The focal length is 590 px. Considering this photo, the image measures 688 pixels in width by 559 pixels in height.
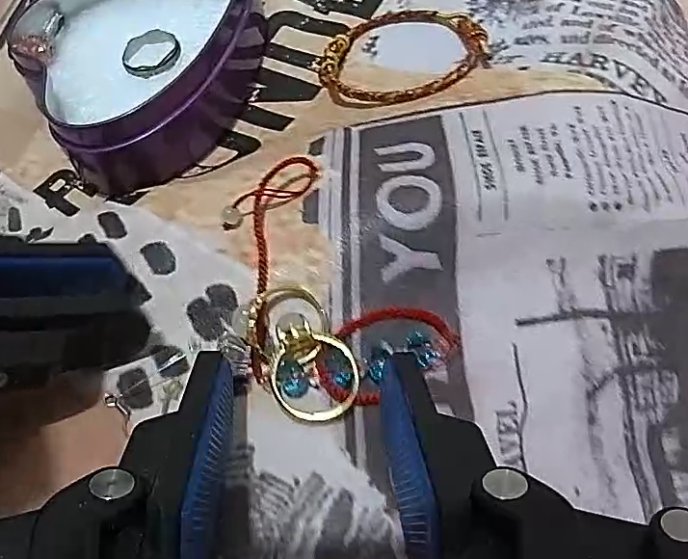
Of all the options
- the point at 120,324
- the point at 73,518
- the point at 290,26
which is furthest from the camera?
the point at 290,26

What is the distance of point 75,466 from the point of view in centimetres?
11.3

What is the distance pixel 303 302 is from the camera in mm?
137

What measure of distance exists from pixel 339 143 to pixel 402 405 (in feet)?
0.279

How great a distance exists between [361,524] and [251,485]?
0.023 metres

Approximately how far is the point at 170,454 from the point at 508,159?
0.113 meters

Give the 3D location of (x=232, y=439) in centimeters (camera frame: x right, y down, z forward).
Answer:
(-2.3, 3.4, 12.1)

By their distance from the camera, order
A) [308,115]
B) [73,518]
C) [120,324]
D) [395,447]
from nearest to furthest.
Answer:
[73,518], [395,447], [120,324], [308,115]

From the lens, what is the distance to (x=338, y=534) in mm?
109

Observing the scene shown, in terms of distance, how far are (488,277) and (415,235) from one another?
2.1cm

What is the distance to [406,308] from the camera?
0.459 ft

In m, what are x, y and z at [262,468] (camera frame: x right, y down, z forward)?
(-0.016, 0.039, 0.117)

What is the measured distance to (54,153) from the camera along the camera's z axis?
20.6 centimetres

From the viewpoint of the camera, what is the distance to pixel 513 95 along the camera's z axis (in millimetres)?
168

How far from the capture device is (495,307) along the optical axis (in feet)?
0.469

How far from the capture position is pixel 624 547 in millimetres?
72

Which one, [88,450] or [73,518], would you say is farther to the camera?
[88,450]

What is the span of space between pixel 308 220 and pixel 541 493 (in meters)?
0.087

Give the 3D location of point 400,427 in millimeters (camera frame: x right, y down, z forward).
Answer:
(10, 26, 103)

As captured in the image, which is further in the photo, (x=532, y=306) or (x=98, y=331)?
(x=532, y=306)

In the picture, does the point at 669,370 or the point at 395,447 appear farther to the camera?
the point at 669,370

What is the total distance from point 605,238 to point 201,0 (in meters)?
0.167

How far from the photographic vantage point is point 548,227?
148 mm
